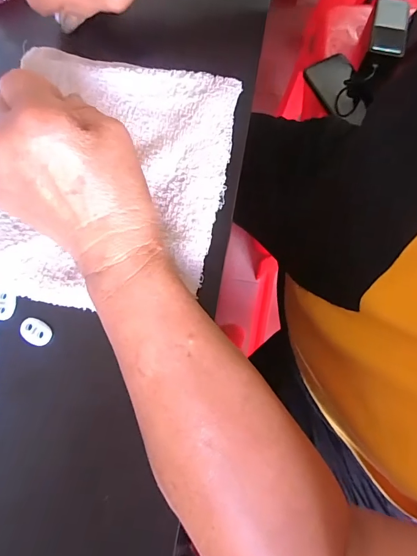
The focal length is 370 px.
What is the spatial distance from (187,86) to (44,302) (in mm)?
193

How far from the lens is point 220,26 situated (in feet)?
1.194

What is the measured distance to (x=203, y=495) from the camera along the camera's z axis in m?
0.197

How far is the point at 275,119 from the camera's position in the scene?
537 millimetres

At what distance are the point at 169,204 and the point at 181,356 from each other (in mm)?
115

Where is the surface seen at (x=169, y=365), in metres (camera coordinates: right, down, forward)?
(-0.021, 0.046, 0.200)

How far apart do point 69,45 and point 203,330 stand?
291mm

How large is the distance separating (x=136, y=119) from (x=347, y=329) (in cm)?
22.1

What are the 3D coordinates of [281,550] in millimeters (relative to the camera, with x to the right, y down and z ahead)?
(35, 132, 190)

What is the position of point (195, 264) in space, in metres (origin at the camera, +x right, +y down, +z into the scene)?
(-0.010, -0.010, 0.259)

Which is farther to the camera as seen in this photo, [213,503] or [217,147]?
[217,147]

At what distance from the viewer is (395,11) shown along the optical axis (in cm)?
57.9

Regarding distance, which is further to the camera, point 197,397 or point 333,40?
point 333,40

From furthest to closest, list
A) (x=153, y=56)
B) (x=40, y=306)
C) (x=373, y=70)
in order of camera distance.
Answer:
(x=373, y=70)
(x=153, y=56)
(x=40, y=306)

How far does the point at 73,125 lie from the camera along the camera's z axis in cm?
17.9

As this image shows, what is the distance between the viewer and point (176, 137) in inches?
10.56

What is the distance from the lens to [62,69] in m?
0.286

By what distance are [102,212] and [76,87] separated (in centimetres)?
15.6

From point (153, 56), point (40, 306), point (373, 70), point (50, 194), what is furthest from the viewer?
point (373, 70)

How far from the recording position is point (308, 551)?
0.188 m

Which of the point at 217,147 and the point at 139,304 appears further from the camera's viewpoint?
the point at 217,147

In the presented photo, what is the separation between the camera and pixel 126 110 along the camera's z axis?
0.284 m

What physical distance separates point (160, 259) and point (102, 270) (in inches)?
1.29
